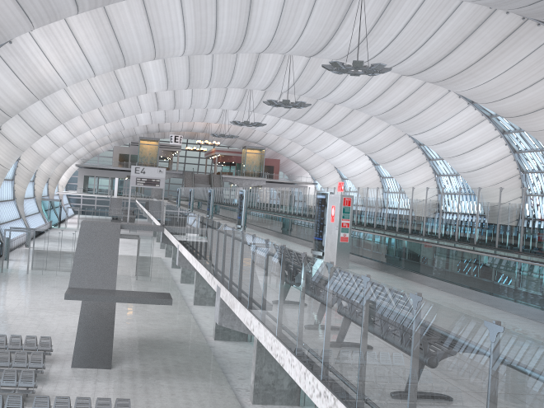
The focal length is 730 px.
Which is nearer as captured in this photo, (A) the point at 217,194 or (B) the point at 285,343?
(B) the point at 285,343

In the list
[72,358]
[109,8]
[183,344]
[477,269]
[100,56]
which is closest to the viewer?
[477,269]

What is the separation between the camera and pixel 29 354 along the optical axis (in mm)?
25695

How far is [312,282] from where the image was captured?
279 inches

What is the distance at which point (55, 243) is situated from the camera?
50.7m

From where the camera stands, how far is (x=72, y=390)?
23041mm

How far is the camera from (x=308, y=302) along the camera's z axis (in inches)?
283

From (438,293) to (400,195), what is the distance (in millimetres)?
7825

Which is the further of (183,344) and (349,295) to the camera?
(183,344)

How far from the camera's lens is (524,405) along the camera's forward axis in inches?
134

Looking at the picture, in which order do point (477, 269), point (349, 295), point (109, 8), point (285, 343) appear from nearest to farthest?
1. point (349, 295)
2. point (285, 343)
3. point (477, 269)
4. point (109, 8)

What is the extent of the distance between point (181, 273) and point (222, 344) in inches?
824

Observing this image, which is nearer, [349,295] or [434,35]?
[349,295]

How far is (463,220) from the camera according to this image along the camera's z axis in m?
17.8

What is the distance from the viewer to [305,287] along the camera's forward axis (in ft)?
24.1

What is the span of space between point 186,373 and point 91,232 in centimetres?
743

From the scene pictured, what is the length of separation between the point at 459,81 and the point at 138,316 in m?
28.8

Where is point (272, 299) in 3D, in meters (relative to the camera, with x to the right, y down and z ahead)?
(0.00, 1.15, 8.82)

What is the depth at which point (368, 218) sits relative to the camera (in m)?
24.5

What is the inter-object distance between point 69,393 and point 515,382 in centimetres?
2119

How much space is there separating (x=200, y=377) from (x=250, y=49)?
96.8 ft

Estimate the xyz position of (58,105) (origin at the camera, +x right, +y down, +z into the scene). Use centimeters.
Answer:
(-1842, -845, 6182)

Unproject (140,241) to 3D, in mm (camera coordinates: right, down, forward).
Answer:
(-9411, 2656, 51867)
